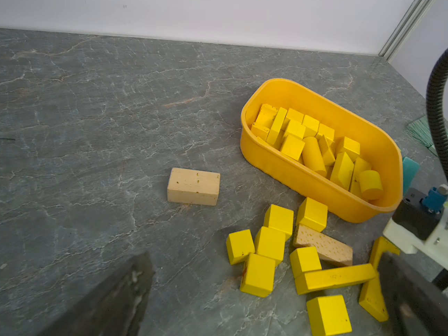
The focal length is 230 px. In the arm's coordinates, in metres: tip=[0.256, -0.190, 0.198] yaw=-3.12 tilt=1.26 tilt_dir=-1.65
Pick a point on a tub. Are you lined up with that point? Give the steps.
Tub: at (301, 180)
Going straight down, the gripper lands at: (204, 333)
Error right in the picture ≈ 0.100 m
Error up in the picture ≈ 0.151 m
Picture right, in the arm's axes = (cos(yaw), sin(yaw)) = (cos(-3.12), sin(-3.12)) = (-1.000, -0.022)
Picture up, in the arm's axes = (-sin(yaw), cos(yaw)) = (0.022, -1.000)
Move = error right × picture right + error up × picture up = 0.100 × (-1.000, -0.022) + 0.151 × (0.022, -1.000) = (-0.097, -0.153) m
New position = tip + move = (0.256, -0.190) + (-0.097, -0.153) = (0.159, -0.343) m
Distance to move = √((-0.097)² + (-0.153)²) = 0.181 m
Lined up (within 0.02 m)? 0.181 ≥ 0.02, so no
